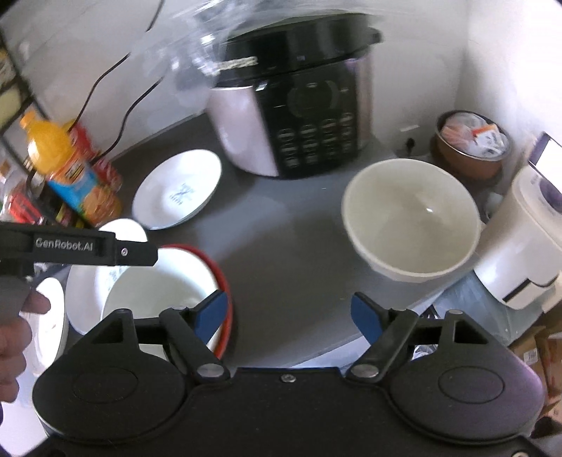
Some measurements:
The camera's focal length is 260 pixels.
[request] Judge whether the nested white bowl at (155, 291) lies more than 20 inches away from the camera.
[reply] no
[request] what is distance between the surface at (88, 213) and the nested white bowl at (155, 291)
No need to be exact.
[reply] The vector from the surface at (88, 213) to the nested white bowl at (155, 291) has a length of 10 inches.
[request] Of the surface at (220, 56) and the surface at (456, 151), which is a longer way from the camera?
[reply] Checking the surface at (220, 56) against the surface at (456, 151), the farther from the camera turns out to be the surface at (456, 151).
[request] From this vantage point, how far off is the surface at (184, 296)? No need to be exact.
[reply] From the lens, the surface at (184, 296) is about 12 inches away.
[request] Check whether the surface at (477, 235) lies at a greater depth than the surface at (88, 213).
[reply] no
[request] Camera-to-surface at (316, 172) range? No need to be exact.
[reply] The depth of the surface at (316, 172) is 14 inches.
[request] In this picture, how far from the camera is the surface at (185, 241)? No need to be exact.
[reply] The depth of the surface at (185, 241) is 15 inches.
